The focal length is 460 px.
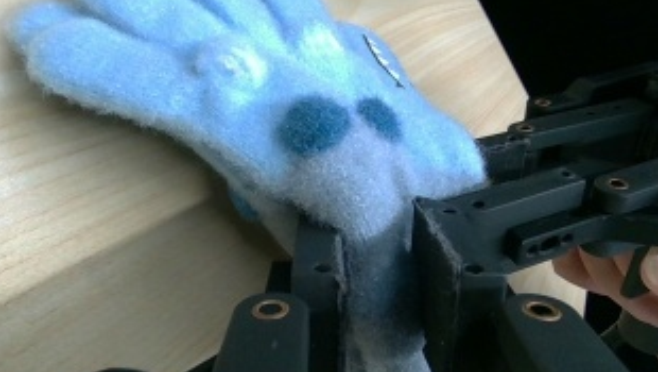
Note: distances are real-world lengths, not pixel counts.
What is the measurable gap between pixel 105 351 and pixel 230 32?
68 mm

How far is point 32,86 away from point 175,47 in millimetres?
36

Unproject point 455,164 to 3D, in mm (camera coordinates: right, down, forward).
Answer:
(29, -5, 107)

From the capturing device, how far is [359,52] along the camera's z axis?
11.7 cm

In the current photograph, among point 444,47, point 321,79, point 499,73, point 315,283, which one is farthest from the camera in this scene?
point 499,73

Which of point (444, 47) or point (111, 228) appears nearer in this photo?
point (111, 228)

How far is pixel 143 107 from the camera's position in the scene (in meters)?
0.082

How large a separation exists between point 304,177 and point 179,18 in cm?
4.0

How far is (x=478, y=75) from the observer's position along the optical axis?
1.035 ft

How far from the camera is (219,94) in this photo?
3.34 inches

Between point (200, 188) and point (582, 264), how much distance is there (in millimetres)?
142

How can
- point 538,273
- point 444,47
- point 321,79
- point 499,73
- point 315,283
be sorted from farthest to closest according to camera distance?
point 499,73 > point 444,47 > point 538,273 > point 321,79 > point 315,283

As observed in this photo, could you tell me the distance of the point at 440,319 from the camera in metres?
0.077

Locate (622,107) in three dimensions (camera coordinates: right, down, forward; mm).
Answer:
(97, -26, 150)

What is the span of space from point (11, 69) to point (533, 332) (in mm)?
110

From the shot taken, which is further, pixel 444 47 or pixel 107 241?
pixel 444 47

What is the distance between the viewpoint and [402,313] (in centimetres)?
8.8

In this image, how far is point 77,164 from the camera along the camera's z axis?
10.0cm

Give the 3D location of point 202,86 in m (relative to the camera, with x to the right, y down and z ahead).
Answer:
(-0.023, -0.018, 0.085)

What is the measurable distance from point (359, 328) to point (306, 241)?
20mm

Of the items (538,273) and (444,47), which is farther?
(444,47)

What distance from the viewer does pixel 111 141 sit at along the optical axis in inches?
4.23

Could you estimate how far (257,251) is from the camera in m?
0.126
